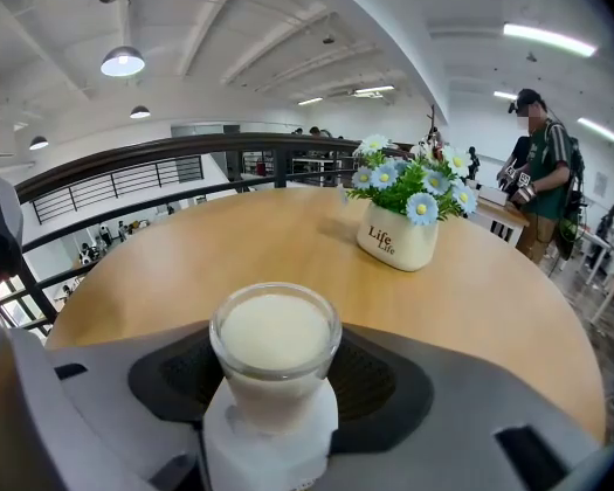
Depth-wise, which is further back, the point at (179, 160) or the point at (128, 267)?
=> the point at (179, 160)
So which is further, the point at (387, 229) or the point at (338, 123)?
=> the point at (338, 123)
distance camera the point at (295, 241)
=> 30.8 cm
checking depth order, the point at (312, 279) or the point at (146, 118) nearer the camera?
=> the point at (312, 279)
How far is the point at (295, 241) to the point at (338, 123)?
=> 696.7 cm
